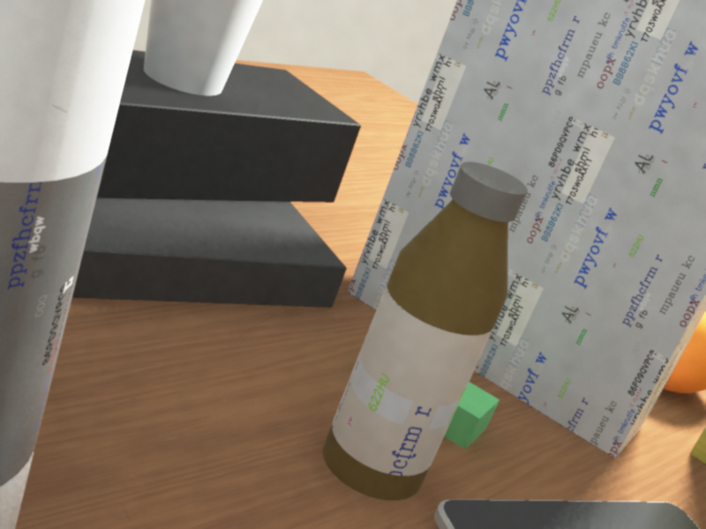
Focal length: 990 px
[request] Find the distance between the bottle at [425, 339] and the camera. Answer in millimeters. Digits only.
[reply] 420
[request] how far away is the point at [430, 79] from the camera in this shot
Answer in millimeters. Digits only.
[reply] 574
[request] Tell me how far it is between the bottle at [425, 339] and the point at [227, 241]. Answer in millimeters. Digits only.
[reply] 190
